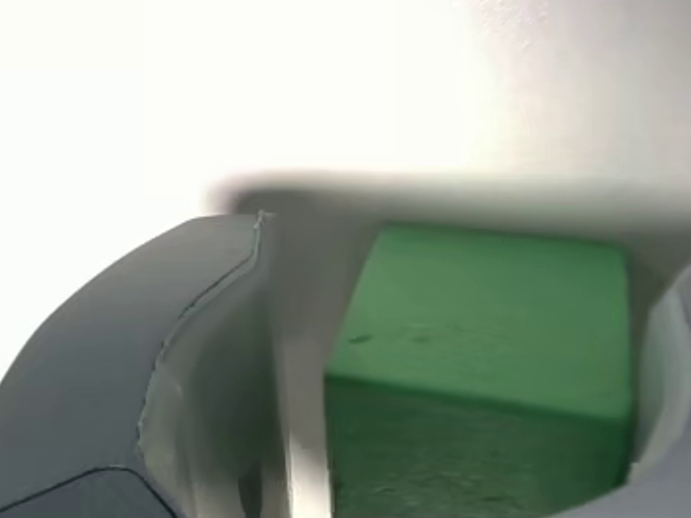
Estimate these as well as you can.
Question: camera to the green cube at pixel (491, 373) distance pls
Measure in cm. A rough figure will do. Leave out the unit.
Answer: 10

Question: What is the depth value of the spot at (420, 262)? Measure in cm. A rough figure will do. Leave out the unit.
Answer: 13

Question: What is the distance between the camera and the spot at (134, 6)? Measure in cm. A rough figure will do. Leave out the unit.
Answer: 13

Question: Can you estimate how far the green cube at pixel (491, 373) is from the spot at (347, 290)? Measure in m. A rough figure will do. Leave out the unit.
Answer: 0.05

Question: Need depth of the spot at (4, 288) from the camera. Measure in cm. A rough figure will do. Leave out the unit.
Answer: 17

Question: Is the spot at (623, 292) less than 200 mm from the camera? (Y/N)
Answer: Y

